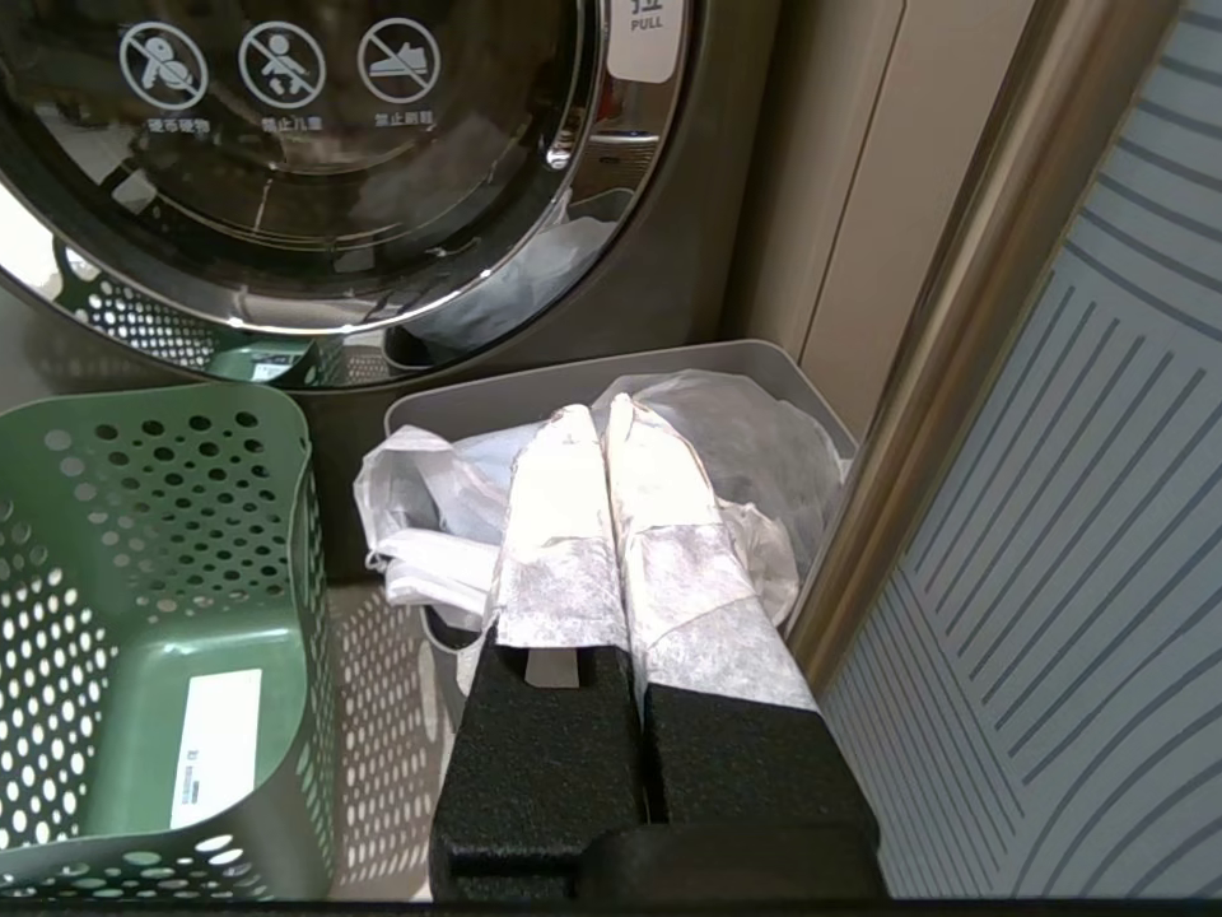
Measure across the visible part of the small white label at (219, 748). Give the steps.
Real size ~ 7.5 cm
Endpoints: (180, 744), (256, 753)
Apparent size = sqrt((256 - 180)**2 + (753 - 744)**2) = 77 px
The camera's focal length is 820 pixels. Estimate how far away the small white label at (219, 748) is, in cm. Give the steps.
Depth = focal length * real size / apparent size = 820 * 7.5 / 77 = 79.9 cm
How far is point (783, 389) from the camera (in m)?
0.72
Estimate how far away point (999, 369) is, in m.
0.32
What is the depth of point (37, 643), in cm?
70.3
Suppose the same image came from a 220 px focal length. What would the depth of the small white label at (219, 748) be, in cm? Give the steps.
Depth = focal length * real size / apparent size = 220 * 7.5 / 77 = 21.4 cm
